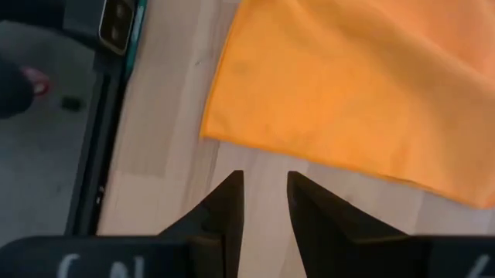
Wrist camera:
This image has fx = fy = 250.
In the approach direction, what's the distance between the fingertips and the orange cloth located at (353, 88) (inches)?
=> Estimated 6.6 inches.
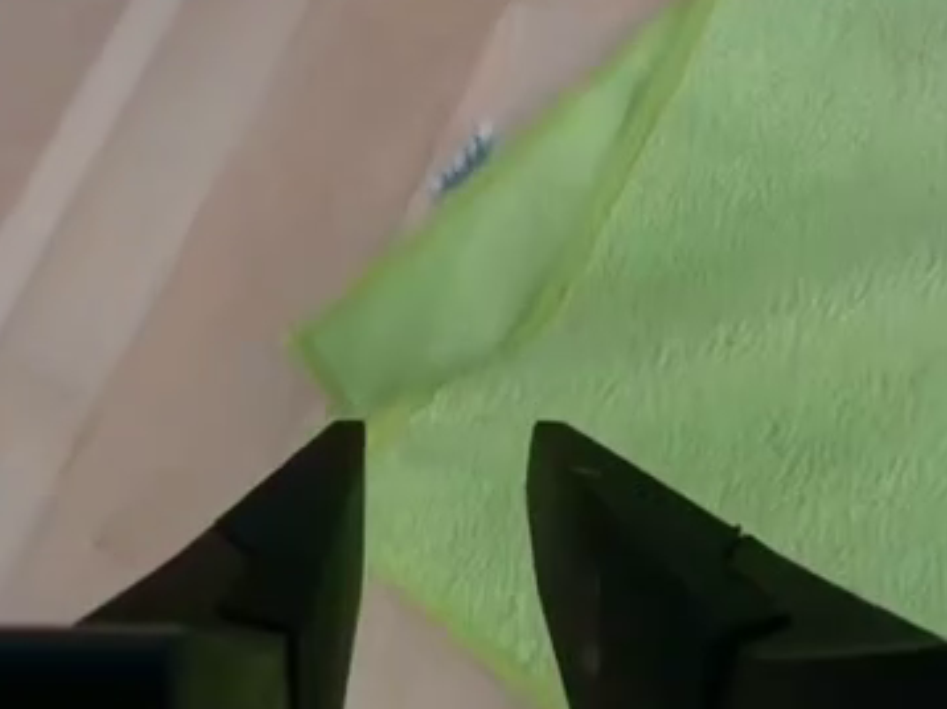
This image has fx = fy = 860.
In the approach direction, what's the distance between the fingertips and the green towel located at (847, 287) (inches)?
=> Estimated 3.5 inches.
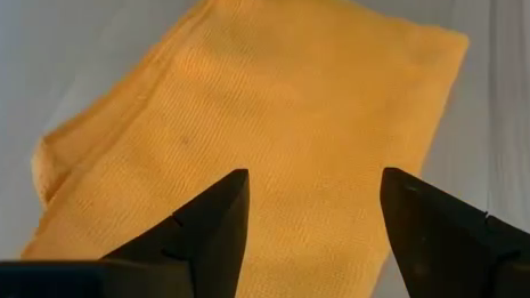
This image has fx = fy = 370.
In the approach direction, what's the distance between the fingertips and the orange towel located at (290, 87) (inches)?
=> Estimated 4.2 inches.
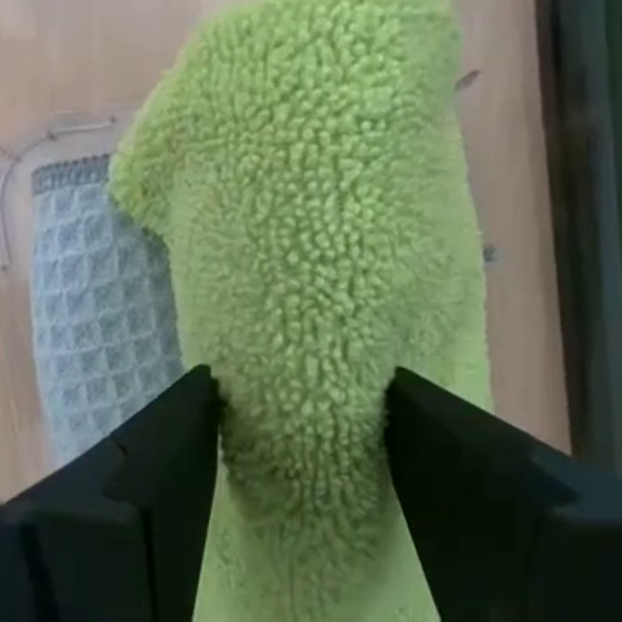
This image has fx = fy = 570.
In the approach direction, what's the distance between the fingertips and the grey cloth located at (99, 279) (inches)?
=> Estimated 1.8 inches.
